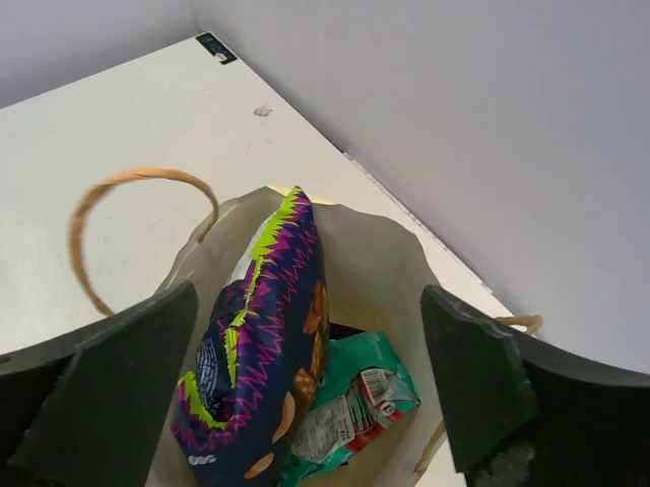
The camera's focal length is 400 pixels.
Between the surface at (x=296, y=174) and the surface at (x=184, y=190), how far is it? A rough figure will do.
My estimate is 7in.

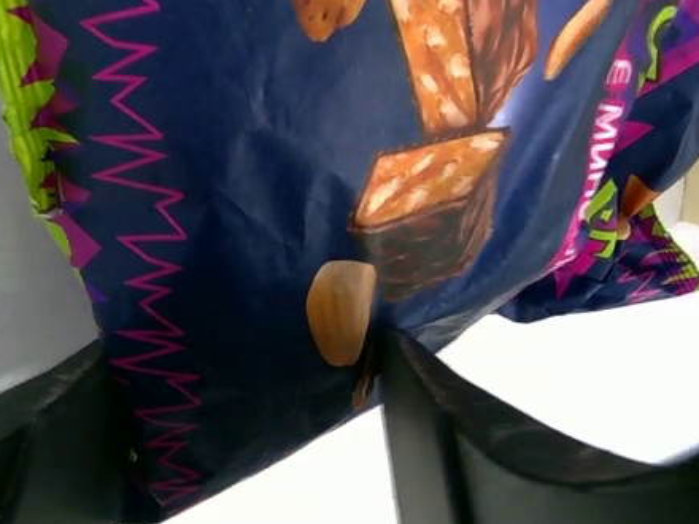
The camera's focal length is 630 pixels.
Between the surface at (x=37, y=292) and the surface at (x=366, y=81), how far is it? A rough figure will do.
My estimate is 4in.

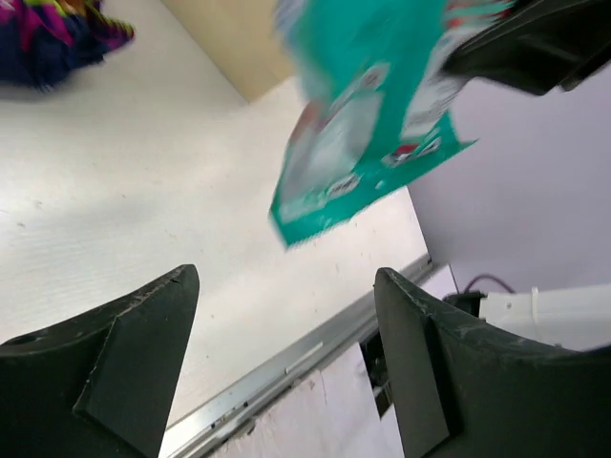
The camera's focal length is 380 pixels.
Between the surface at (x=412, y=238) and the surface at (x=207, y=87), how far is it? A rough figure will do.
My estimate is 19in.

